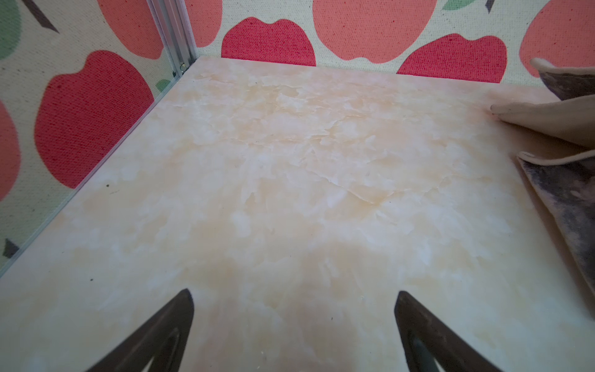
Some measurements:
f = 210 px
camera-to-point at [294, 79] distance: 32.9 cm.
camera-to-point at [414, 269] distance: 15.8 cm.
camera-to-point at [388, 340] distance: 13.1 cm.
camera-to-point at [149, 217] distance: 17.8 cm.
